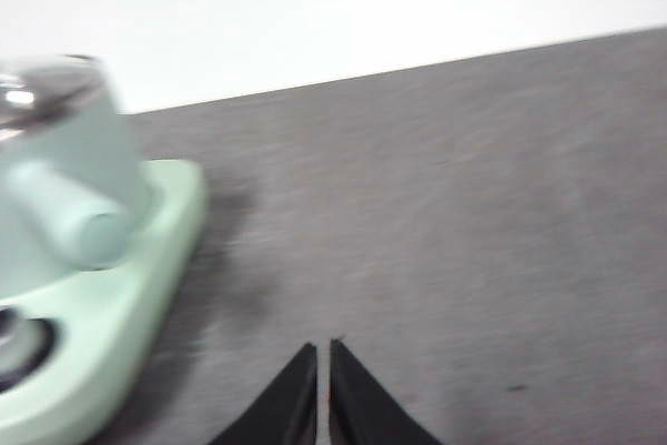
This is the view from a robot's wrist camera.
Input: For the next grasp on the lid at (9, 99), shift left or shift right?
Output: Pretty sure it's left.
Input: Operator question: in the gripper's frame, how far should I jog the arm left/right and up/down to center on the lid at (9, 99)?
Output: Move the gripper 7.3 inches left and 1.6 inches up.
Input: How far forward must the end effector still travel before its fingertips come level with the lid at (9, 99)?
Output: The lid at (9, 99): 8.0 inches.
